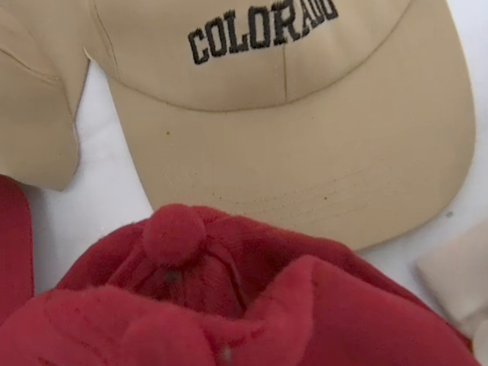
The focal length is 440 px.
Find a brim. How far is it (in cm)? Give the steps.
Location: (348, 164)
Edge pixels: (147, 194), (469, 81)
Apparent size = √((469 - 147)² + (194 - 81)²) = 341 px
Actual size ≈ 16.2 cm
Distance from the camera = focal length × actual size / apparent size = 440 × 16.2 / 341 = 20.9 cm
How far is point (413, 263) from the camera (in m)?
0.203
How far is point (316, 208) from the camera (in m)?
0.205
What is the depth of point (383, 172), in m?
0.202
